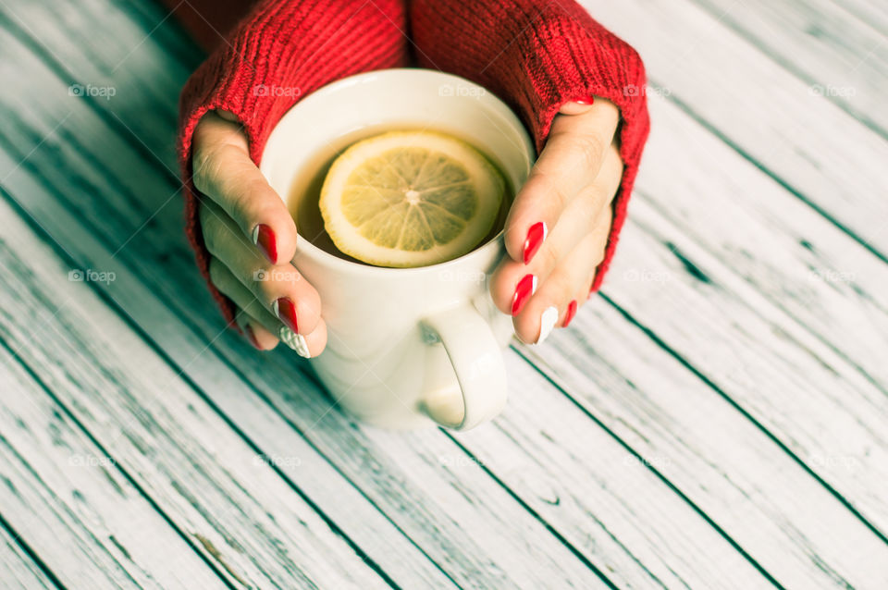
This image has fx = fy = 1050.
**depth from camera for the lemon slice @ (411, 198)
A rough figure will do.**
345 mm.

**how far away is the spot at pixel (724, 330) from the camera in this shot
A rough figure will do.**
The camera is 408 mm from the spot at pixel (724, 330).

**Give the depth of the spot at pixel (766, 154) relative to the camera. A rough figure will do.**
The depth is 442 mm.

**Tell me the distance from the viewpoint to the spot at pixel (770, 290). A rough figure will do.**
The spot at pixel (770, 290) sits about 415 mm away.

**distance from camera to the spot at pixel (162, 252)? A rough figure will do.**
I'd estimate 423 mm.

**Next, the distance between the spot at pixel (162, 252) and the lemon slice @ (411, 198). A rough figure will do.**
~130 mm

